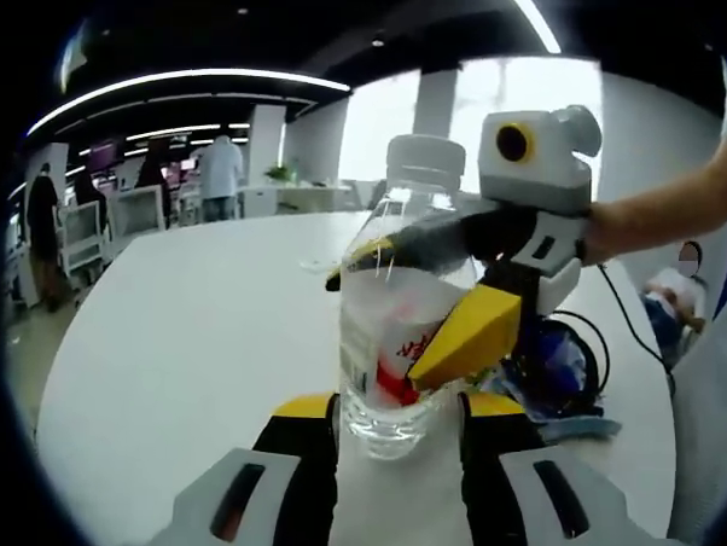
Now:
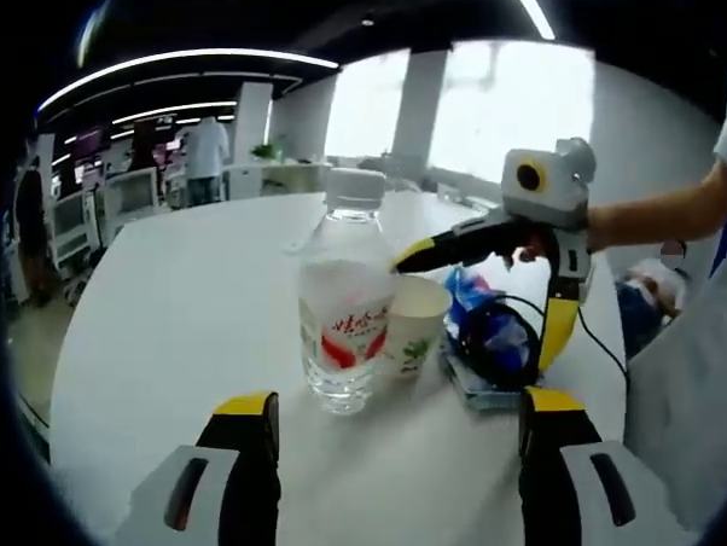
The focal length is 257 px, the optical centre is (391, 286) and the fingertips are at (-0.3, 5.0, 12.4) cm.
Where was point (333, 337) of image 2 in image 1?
[394, 365]
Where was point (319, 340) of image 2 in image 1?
[370, 368]
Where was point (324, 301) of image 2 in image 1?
[378, 315]
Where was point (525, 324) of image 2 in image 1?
[580, 341]
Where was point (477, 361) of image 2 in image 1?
[536, 385]
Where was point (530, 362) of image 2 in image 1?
[588, 385]
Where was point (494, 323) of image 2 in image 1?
[548, 341]
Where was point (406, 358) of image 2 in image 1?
[465, 386]
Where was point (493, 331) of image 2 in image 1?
[549, 350]
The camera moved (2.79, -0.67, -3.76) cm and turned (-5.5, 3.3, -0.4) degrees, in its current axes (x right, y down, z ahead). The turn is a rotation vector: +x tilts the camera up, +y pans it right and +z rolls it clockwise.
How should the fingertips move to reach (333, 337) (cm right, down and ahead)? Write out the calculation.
In image 1: (394, 365)
Lens distortion: small
Corrected for the turn = (394, 365) rotated by (5.5, -3.3, 0.4) degrees = (379, 339)
Parallax in x = 379 - 333 = 46 px
Pixels from centre = 379 - 391 = -12 px
Depth = (focal length * move right - pixels from centre * move ahead) / parallax = (257 * 2.79 - (-12) * (-3.76)) / 46 = (717.03 - 45.12) / 46 = 671.91 / 46 = 14.6 cm
Right of the camera = (x - centre x) * depth / focal length = (333 - 391) * 14.6 / 257 = -3.3 cm
Down from the camera = (y - centre y) * depth / focal length = (337 - 286) * 14.6 / 257 = 2.9 cm
From the fingertips = (right, down, depth) - fingertips = (-3.3, 2.9, 14.6) - (-0.3, 5.0, 12.4) = (-3.0, -2.1, 2.2) cm
Between the fingers? no
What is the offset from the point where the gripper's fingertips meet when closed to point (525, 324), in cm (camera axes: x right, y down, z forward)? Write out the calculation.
In image 1: (580, 341)
Lens distortion: too large to triangulate
Depth by eye ≈ 26.0 cm
Right of the camera ≈ 15.3 cm
Down from the camera ≈ 4.3 cm
From the fingertips = (right, down, depth) - fingertips = (15.3, 4.3, 26.0) - (-0.3, 5.0, 12.4) = (15.6, -0.7, 13.6) cm
Between the fingers? no
